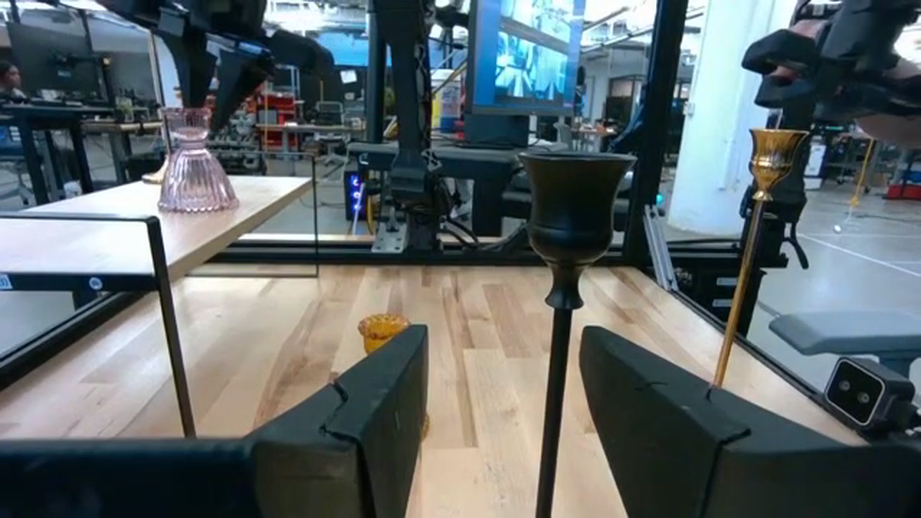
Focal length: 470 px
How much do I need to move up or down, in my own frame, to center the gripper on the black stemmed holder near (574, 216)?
2.3 cm up

